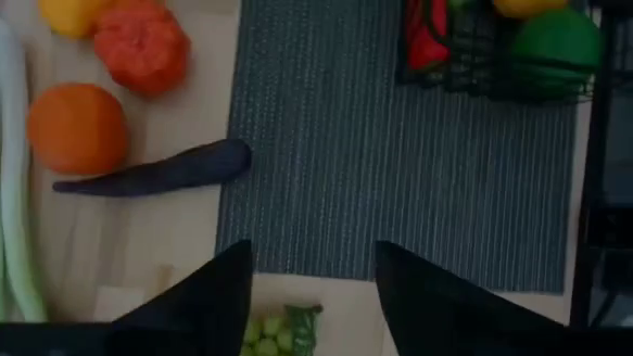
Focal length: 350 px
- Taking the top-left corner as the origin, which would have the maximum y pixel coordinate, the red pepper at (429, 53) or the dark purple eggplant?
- the dark purple eggplant
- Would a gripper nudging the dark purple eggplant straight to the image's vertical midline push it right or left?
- right
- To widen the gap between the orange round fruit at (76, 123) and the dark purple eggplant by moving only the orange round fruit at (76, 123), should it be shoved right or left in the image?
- left
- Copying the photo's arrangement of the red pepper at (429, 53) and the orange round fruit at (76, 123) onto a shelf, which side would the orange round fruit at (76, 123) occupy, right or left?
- left
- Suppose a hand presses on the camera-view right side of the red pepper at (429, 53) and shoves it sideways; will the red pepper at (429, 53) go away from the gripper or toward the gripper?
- toward the gripper
